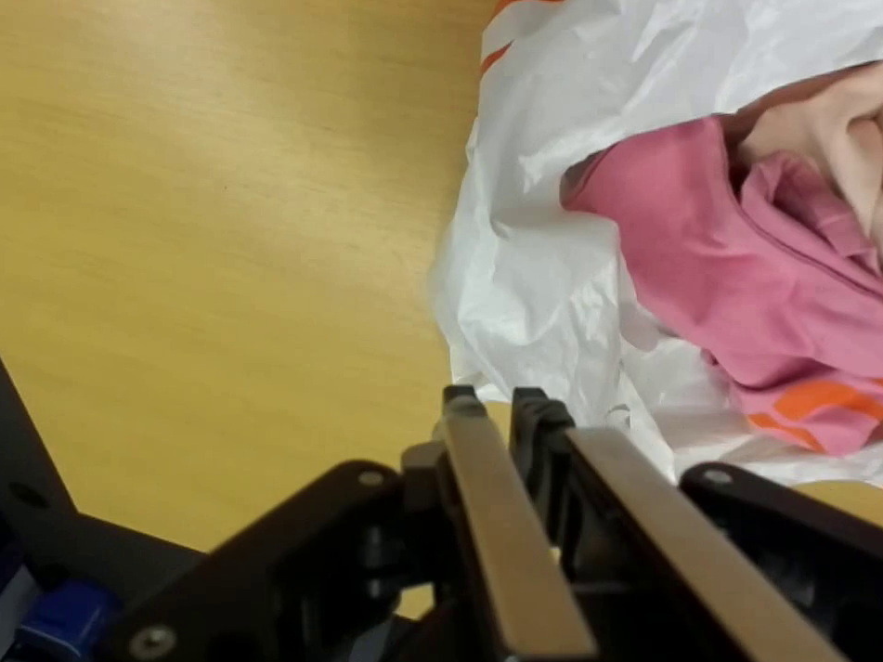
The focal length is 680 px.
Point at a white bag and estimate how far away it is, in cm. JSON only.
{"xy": [606, 68], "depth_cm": 25.5}
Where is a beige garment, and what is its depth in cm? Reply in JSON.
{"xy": [875, 128], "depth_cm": 23.7}
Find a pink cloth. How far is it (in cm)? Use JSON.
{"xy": [751, 266], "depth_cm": 28.2}
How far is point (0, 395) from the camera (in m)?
2.686
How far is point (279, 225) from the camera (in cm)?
49.0
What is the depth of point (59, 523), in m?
3.362
